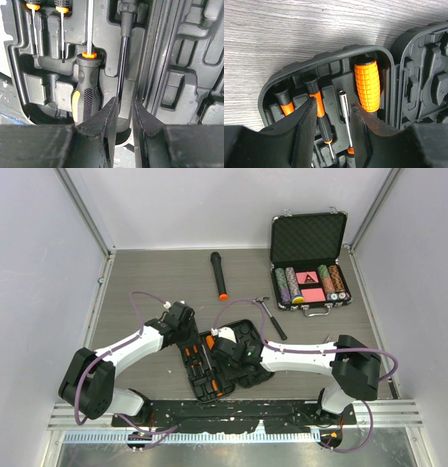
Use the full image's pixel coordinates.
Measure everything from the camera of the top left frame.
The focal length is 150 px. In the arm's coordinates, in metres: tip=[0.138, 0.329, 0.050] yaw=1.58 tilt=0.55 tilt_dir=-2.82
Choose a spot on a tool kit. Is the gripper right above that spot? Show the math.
Tool kit: at (188, 87)
Spot straight below the gripper: (127, 94)
Error right in the image: about 0.060 m
Error up in the image: about 0.015 m
Image right, in the arm's axes = (cos(yaw), sin(yaw)) = (cos(1.58), sin(1.58)) = (-0.009, 1.000)
Image up, in the arm's axes = (-sin(yaw), cos(yaw)) = (-1.000, -0.009)
Move = error right * image right + error up * image up = 0.060 * (-0.009, 1.000) + 0.015 * (-1.000, -0.009) = (-0.016, 0.060) m
New position = tip + move = (0.138, 0.329) + (-0.016, 0.060) = (0.122, 0.389) m
Distance to move = sqrt((-0.016)^2 + 0.060^2) = 0.062 m
Lined up (within 0.02 m)? 0.062 >= 0.02, so no
